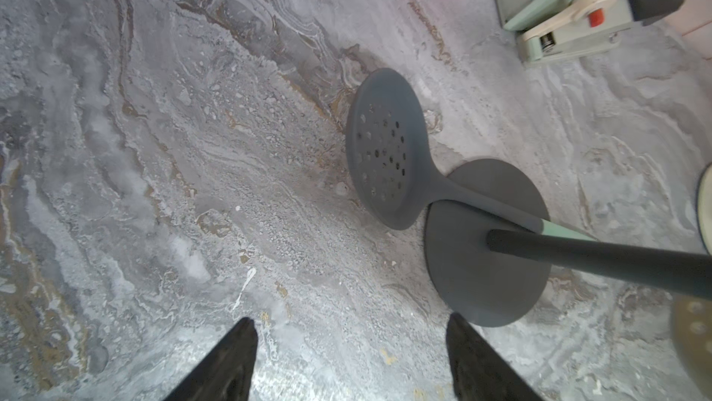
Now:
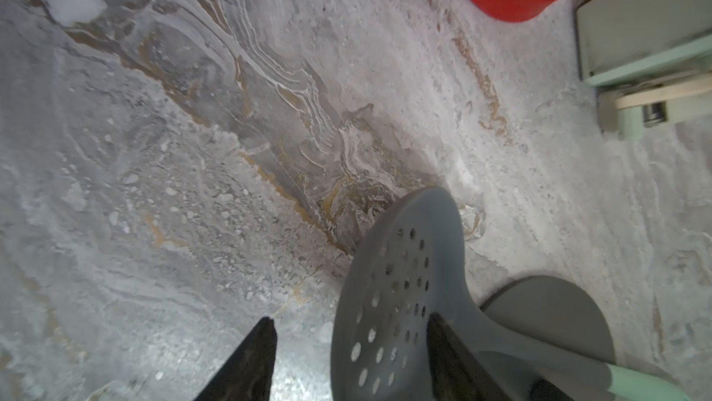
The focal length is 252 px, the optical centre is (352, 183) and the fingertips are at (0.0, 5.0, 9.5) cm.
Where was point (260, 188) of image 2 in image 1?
[292, 95]
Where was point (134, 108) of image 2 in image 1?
[215, 46]
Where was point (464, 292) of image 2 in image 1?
[431, 163]
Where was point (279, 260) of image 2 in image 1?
[307, 140]
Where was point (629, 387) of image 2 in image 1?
[556, 232]
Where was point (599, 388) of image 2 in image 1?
[536, 233]
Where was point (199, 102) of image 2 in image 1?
[252, 42]
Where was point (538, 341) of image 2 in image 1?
[488, 200]
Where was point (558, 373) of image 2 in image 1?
[507, 224]
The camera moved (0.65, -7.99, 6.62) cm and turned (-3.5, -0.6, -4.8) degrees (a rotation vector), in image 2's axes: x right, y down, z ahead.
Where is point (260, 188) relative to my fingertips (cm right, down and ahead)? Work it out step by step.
Match in image 1: (292, 95)
Lens distortion: small, but non-square pixels can throw off triangulation
Estimated depth: about 12.1 cm
Right of the camera = (x - centre x) * depth / focal length = (260 - 352) * 12.1 / 252 = -4.4 cm
Down from the camera = (y - centre y) * depth / focal length = (188 - 183) * 12.1 / 252 = 0.2 cm
From the fingertips = (right, down, depth) - fingertips = (-4.4, 0.2, 12.1) - (0.0, 5.0, 9.5) = (-4.4, -4.8, 2.6) cm
Between the fingers? no
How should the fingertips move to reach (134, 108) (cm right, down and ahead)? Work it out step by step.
Match in image 1: (215, 46)
Lens distortion: small, but non-square pixels can throw off triangulation
Estimated depth: about 10.8 cm
Right of the camera: about -9.3 cm
Down from the camera: about -3.0 cm
From the fingertips = (right, down, depth) - fingertips = (-9.3, -3.0, 10.8) - (0.0, 5.0, 9.5) = (-9.3, -8.0, 1.3) cm
Between the fingers? no
